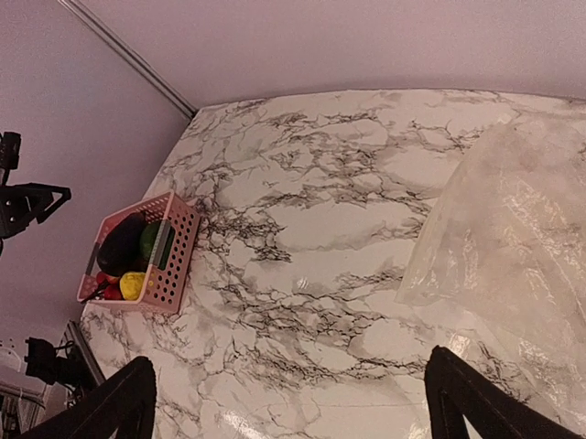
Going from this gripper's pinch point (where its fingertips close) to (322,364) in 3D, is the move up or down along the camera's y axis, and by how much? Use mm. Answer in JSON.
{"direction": "down", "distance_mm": 112}

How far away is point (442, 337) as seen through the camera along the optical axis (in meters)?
0.269

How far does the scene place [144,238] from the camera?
534 mm

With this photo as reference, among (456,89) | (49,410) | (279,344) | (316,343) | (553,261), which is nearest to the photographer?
(553,261)

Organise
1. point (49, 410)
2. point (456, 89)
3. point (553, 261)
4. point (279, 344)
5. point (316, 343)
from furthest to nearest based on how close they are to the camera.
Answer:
point (49, 410) → point (456, 89) → point (279, 344) → point (316, 343) → point (553, 261)

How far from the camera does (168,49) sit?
670 millimetres

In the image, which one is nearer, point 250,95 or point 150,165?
point 250,95

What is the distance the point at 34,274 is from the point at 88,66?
575mm

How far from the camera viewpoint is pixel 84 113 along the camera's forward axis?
2.270 feet

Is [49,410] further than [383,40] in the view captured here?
Yes

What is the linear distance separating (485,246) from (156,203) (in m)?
0.545

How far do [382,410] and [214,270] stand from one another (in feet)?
1.079

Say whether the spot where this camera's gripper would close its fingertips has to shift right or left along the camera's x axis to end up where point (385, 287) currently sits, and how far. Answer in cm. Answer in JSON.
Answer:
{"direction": "right", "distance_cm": 10.9}

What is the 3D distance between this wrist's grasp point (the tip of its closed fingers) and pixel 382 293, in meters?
0.259

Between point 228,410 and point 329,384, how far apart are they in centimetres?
14.7

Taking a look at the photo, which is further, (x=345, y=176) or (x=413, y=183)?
(x=345, y=176)

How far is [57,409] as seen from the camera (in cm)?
57.9

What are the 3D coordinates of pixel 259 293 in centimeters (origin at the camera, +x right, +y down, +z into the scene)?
(-3.5, 10.4, 42.1)

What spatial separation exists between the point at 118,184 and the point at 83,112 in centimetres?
22.5

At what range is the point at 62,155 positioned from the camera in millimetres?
667

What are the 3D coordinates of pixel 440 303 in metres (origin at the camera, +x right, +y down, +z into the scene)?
(0.158, 0.088, 0.287)

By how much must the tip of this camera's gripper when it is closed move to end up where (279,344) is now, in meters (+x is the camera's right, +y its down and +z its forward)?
(-0.008, 0.104, 0.271)

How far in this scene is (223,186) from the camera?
592 millimetres

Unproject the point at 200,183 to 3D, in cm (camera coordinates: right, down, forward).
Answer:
(-18.0, -7.1, 64.7)

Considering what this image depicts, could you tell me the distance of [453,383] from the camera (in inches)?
3.04

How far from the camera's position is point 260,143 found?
0.597 meters

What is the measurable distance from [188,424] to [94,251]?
0.448m
